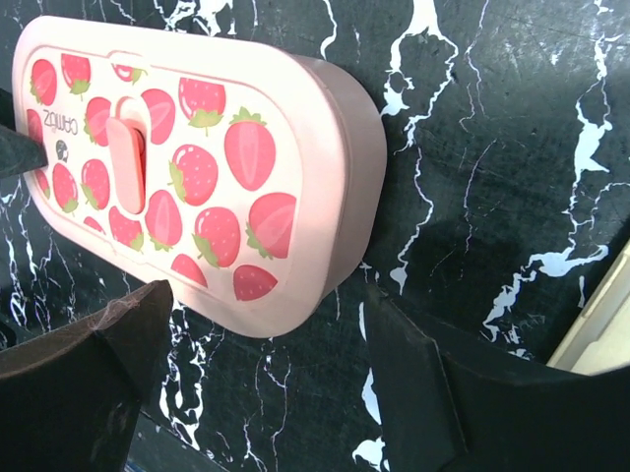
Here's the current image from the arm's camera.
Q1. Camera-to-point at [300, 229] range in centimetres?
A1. 13.3 centimeters.

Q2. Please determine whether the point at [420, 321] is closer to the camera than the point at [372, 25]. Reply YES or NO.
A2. YES.

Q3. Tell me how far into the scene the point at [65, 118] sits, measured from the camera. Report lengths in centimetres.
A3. 18.4 centimeters.

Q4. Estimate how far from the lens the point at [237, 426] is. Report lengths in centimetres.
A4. 25.9 centimeters.

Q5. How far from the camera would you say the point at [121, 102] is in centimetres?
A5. 16.1 centimeters.

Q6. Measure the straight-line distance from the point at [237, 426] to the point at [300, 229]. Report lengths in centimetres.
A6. 17.9 centimeters.

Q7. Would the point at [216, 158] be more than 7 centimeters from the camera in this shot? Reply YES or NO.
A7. YES.

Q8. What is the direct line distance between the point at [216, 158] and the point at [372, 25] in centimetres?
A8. 7.7 centimeters.

